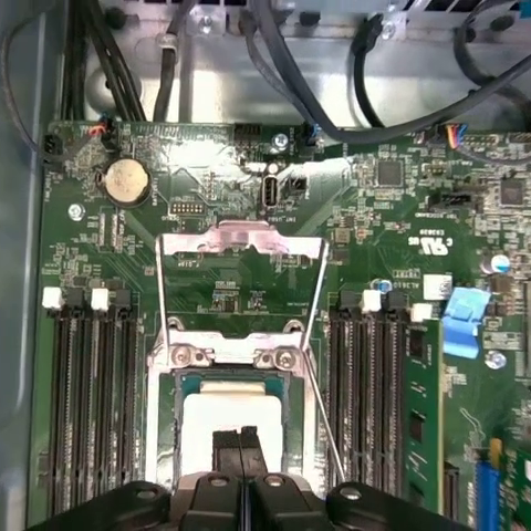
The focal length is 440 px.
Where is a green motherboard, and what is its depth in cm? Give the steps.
Location: (410, 221)
Opposite edges: (38, 322), (525, 331)
Apparent span = √((525 − 38)² + (331 − 322)²) = 487 px
Actual span ≈ 22.2 cm
Distance from the camera = focal length × actual span / apparent span = 440 × 22.2 / 487 = 20.1 cm
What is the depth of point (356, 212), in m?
0.204
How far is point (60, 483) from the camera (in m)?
0.194
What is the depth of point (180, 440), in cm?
19.1
